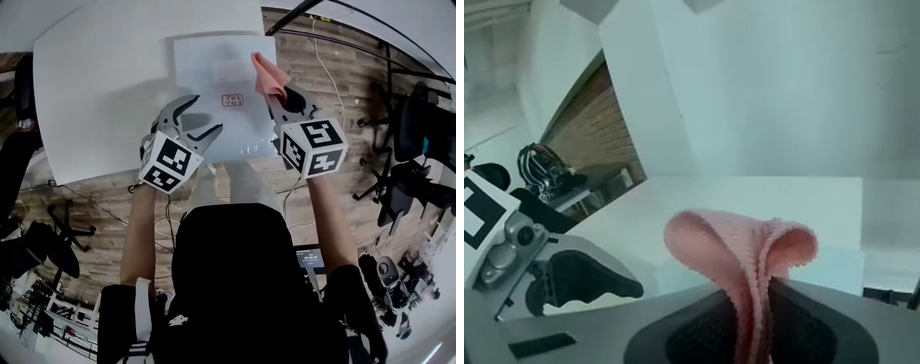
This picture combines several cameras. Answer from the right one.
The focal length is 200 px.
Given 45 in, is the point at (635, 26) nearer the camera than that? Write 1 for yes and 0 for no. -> 1
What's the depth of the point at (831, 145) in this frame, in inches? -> 20.5 in.
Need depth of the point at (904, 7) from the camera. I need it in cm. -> 20.8 cm.
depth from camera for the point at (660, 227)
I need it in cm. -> 50.5 cm.
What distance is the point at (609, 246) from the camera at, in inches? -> 20.1 in.
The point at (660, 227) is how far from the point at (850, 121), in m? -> 0.598 m.
